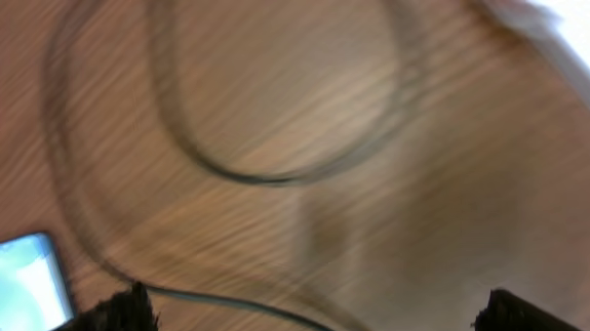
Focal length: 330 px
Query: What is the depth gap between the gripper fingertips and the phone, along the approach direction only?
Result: 4.3 in.
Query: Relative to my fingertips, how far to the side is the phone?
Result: 8.3 in to the left.
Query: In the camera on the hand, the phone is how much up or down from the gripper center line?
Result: 4.4 in down.
